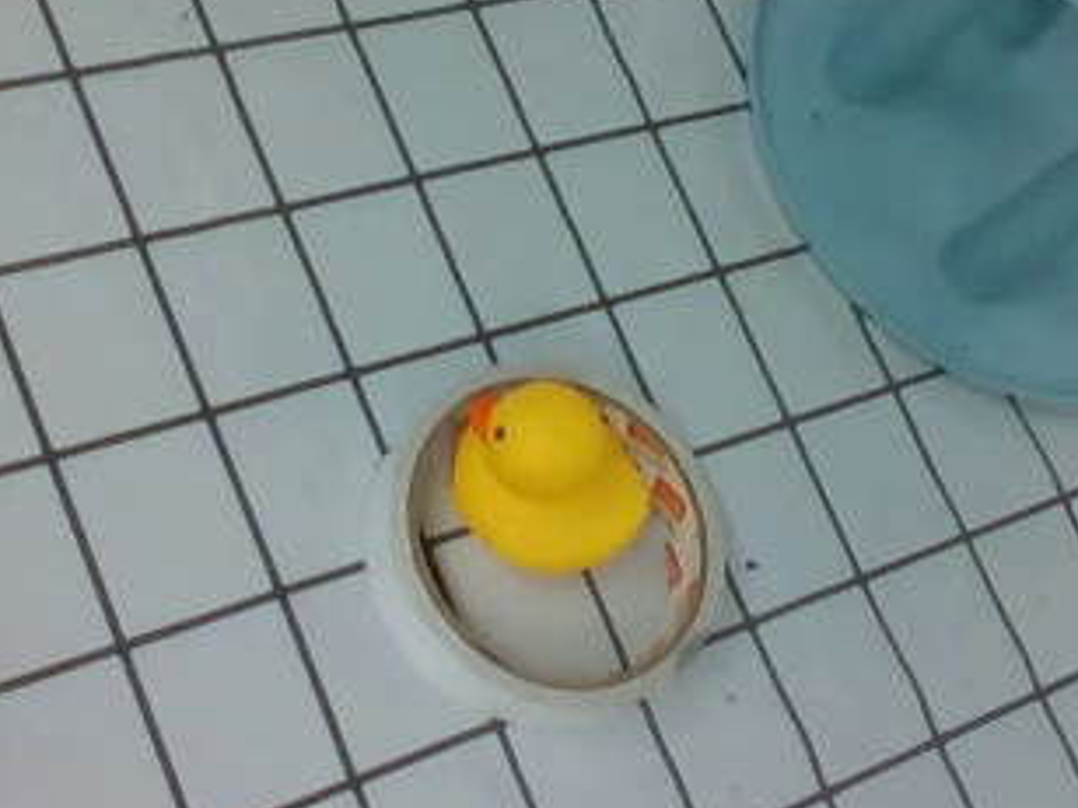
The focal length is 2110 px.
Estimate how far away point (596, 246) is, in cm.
59.2
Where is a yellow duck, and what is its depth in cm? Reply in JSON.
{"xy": [551, 487], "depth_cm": 51.5}
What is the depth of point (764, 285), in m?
0.613
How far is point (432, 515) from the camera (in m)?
0.531
